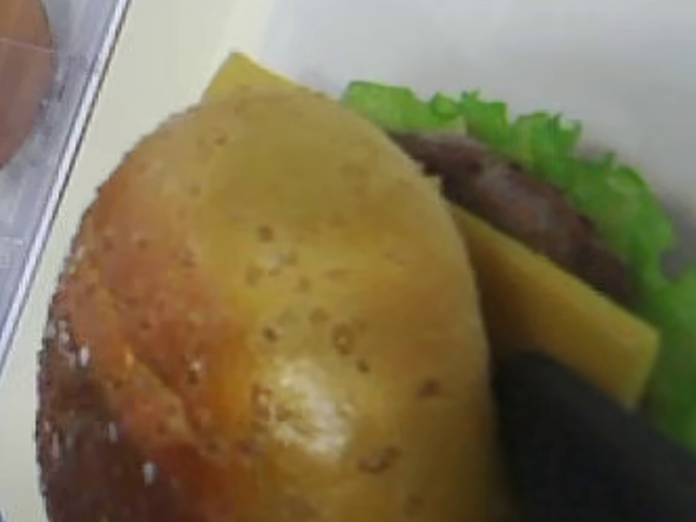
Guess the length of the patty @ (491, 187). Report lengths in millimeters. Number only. 36
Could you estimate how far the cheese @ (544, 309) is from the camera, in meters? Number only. 0.12
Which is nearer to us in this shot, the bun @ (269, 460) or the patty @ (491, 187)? bun
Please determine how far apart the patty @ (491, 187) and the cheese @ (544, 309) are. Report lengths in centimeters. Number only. 2
